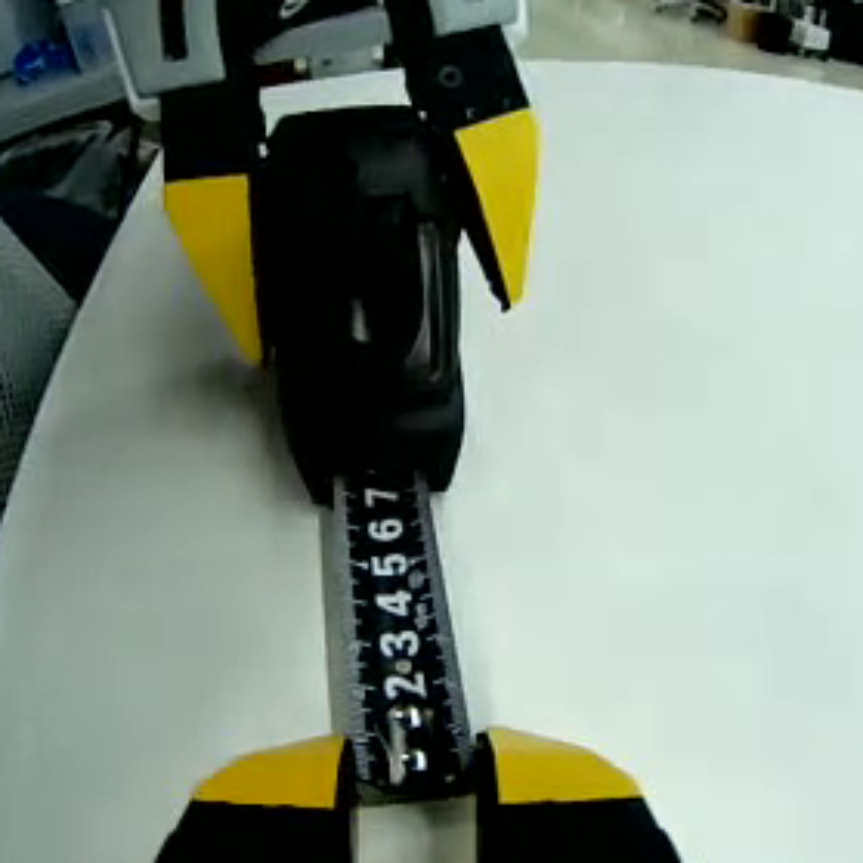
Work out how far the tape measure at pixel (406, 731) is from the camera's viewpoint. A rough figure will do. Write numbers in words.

twelve centimetres

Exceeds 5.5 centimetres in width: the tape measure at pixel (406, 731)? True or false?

false

